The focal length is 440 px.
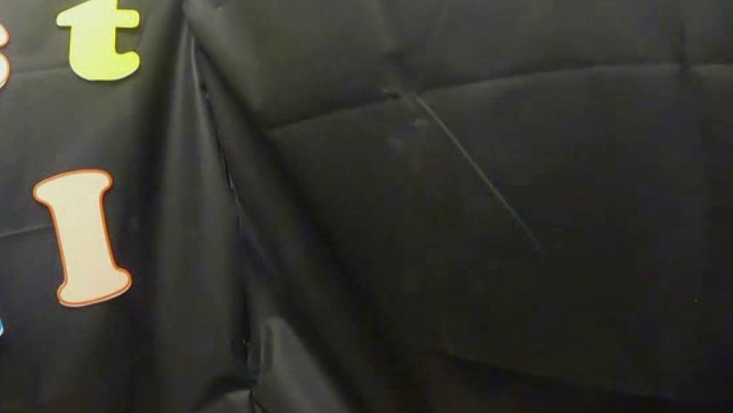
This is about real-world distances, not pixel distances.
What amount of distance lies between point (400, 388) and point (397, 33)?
22.94 inches

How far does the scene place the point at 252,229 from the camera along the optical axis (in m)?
0.883

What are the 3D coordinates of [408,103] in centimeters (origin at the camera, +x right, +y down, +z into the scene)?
(5.9, -14.8, 53.1)

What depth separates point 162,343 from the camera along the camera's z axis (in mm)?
833

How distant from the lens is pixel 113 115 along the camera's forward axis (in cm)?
81.4

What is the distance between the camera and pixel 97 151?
0.776m

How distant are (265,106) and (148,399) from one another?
30.66 inches

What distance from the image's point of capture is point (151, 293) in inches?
32.79

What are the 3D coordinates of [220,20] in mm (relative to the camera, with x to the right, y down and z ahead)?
(-302, -512, 872)

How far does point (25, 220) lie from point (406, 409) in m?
0.819

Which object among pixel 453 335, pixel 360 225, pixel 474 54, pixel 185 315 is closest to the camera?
pixel 474 54

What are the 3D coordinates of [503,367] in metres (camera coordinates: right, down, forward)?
(0.183, 0.212, 0.476)

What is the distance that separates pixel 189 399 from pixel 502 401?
72.1cm

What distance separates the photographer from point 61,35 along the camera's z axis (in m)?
0.734

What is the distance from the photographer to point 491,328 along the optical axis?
48.4 centimetres

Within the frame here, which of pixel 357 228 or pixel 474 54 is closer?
pixel 474 54

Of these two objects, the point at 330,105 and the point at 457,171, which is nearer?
the point at 457,171

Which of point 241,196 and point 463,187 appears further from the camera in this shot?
point 241,196

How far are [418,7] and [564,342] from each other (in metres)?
0.471

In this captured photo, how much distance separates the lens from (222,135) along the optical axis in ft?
2.919

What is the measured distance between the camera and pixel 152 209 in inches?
34.12

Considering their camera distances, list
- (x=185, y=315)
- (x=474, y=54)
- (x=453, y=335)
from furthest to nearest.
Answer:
(x=185, y=315) > (x=453, y=335) > (x=474, y=54)

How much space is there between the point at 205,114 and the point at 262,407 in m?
0.789
